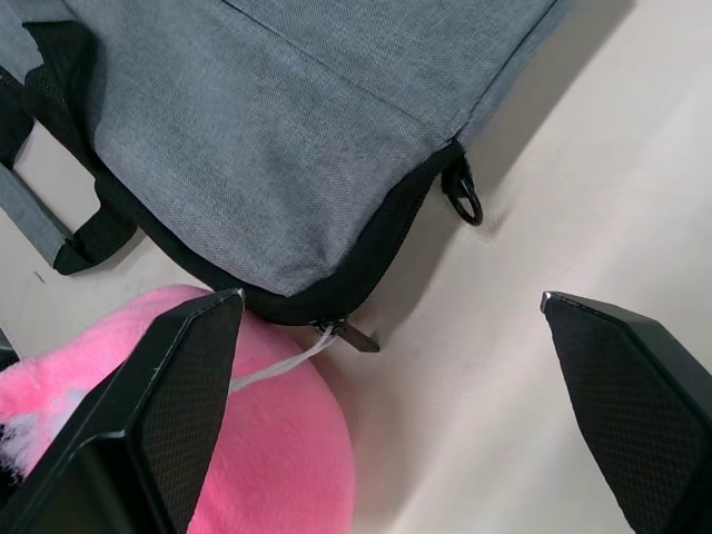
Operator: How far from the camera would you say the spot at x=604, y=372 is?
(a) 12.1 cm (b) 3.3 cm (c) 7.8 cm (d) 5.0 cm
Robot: (c) 7.8 cm
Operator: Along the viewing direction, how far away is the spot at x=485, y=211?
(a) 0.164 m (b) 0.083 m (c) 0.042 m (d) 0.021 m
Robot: (a) 0.164 m
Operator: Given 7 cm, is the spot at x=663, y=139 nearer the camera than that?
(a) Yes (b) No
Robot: (b) No
